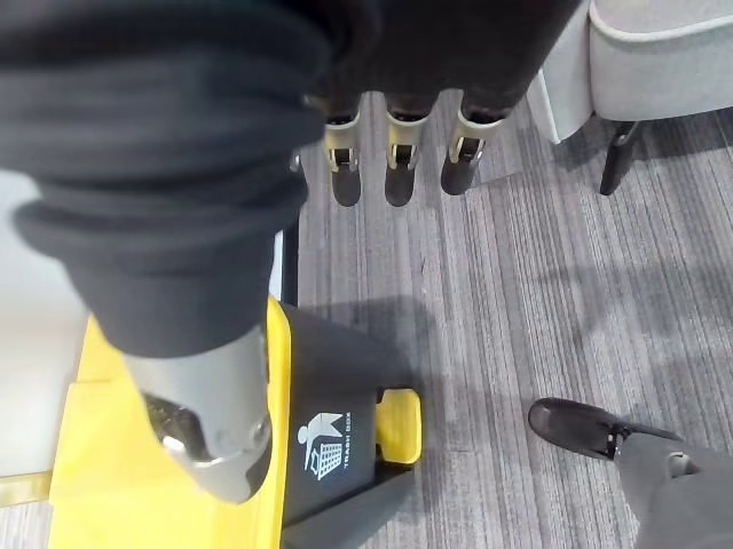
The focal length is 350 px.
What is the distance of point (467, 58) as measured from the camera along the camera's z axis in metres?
0.07

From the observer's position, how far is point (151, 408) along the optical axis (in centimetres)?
6.5

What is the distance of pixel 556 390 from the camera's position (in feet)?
1.77

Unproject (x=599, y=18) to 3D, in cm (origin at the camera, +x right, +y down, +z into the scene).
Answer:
(21.2, -23.5, 29.6)

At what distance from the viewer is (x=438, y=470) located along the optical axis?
1.954ft

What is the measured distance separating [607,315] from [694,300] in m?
0.11

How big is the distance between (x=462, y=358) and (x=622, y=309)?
0.25m

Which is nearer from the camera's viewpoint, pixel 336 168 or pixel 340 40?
pixel 340 40

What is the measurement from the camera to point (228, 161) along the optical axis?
46 mm

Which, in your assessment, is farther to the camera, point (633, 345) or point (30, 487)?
point (633, 345)

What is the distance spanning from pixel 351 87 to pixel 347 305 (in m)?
0.74

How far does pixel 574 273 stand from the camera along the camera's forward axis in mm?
570

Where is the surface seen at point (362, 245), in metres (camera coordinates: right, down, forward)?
(0.014, -0.102, 0.822)

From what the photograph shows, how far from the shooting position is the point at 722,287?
0.47 m

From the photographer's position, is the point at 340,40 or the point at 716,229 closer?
the point at 340,40

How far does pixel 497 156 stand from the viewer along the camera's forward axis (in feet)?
2.26

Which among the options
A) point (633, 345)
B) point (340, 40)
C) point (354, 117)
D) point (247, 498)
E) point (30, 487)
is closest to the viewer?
point (340, 40)

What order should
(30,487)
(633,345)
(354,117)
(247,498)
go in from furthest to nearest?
(633,345) > (30,487) > (354,117) > (247,498)

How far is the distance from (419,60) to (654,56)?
0.36 meters

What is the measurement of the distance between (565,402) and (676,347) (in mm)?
167

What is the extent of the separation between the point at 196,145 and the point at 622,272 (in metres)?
0.66

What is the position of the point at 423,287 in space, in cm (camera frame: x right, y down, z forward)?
(13.6, -0.1, 70.6)

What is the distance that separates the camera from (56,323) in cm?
44.6
